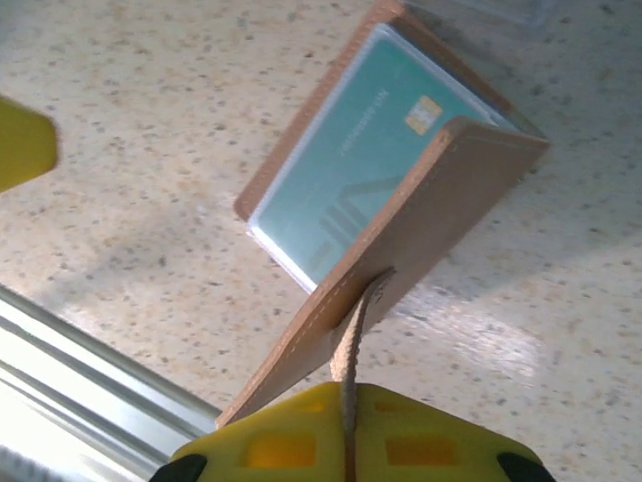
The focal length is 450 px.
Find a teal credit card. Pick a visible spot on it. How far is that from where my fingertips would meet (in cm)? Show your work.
Where the fingertips would meet: pixel (349, 407), depth ≈ 9.3 cm
Teal credit card: pixel (393, 98), depth ≈ 14.7 cm
Forward = object depth - fingertip depth = 14.7 - 9.3 = 5.4 cm
Right of the fingertips ≈ 1.5 cm
Down from the fingertips ≈ -8.2 cm
Distance = √(forward² + right² + down²) = √(5.4² + 1.5² + (-8.2)²) = 9.9 cm
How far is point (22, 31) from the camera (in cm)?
20.3
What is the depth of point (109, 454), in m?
0.260
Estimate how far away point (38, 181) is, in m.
0.223
